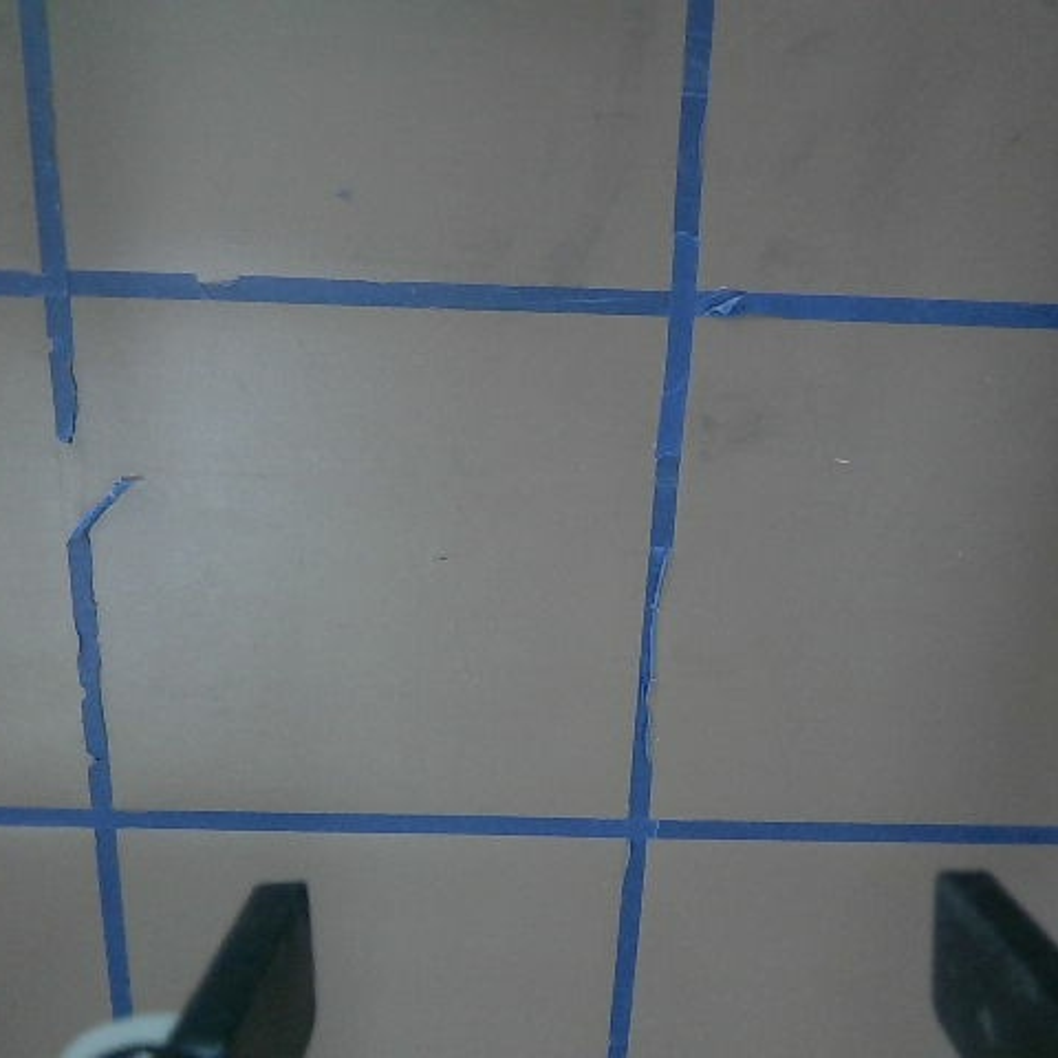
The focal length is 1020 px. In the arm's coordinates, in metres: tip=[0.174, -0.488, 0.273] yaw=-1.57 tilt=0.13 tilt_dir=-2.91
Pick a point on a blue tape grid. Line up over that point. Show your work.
Blue tape grid: at (54, 285)
Going straight down, the gripper lands at: (553, 522)
Gap right in the picture ≈ -0.190 m
Gap up in the picture ≈ 0.102 m
Picture right, in the arm's axes = (cos(yaw), sin(yaw)) = (cos(-1.57), sin(-1.57)) = (0.001, -1.000)
Picture up, in the arm's axes = (-sin(yaw), cos(yaw)) = (1.000, 0.001)
Move = gap right × picture right + gap up × picture up = -0.190 × (0.001, -1.000) + 0.102 × (1.000, 0.001) = (0.102, 0.190) m
Goal = tip + move = (0.174, -0.488) + (0.102, 0.190) = (0.276, -0.298) m
Length of the move = √(0.102² + 0.190²) = 0.216 m
Already lined up (within 0.02 m)? 0.216 ≥ 0.02, so no
